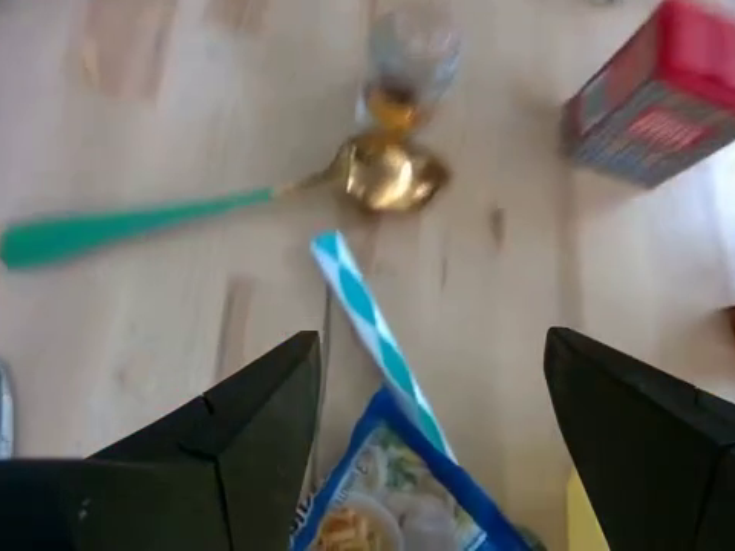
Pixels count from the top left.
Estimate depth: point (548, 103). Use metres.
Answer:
around 0.284m
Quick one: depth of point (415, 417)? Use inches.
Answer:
around 8.3in
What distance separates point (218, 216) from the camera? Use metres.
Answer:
around 0.231m
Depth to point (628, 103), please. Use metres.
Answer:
around 0.224m
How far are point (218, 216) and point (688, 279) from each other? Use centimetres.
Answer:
around 25.3cm
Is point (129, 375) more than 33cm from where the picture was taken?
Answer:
no
